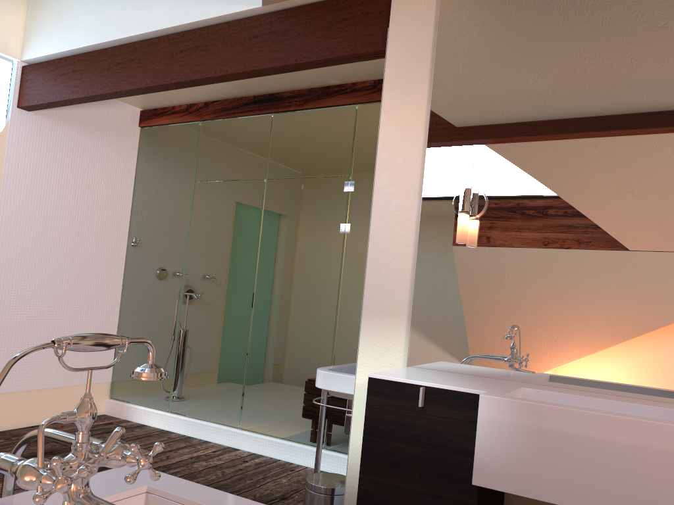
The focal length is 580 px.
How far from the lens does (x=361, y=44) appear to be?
8.69ft

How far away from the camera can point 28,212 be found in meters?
4.05

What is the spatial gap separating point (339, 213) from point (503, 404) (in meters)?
2.27

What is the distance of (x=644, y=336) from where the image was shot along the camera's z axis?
6.34 feet

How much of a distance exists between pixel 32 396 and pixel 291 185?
2.39 meters

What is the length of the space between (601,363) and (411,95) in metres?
1.31

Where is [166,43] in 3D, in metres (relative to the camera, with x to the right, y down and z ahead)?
(-0.96, -1.31, 3.29)

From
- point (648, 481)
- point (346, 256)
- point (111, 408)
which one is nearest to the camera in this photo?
point (648, 481)

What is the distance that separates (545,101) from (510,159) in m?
0.24

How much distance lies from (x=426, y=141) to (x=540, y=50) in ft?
1.76

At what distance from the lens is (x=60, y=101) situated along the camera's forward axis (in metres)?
3.73

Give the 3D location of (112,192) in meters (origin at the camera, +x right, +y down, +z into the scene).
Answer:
(-1.79, -0.66, 4.63)

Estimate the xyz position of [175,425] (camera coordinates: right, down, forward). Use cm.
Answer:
(-120, 112, 434)

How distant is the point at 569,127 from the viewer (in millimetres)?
2117

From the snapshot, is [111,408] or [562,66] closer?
[562,66]

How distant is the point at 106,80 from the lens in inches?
138

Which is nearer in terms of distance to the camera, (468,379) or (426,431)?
(426,431)

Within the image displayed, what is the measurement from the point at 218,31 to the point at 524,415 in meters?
2.50

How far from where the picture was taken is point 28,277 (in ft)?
13.4

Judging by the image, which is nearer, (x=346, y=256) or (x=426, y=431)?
(x=426, y=431)

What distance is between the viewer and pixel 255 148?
13.8 ft

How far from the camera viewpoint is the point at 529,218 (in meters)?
2.15

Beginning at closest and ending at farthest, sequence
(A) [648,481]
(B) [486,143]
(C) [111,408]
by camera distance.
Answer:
1. (A) [648,481]
2. (B) [486,143]
3. (C) [111,408]
